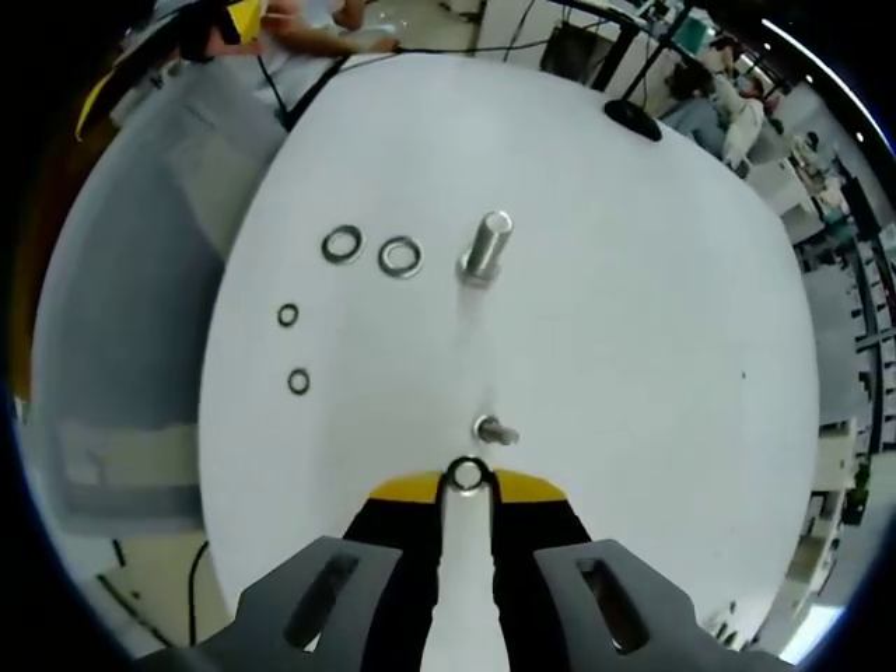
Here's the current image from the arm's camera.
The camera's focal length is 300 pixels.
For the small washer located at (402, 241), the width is 0.034 m.
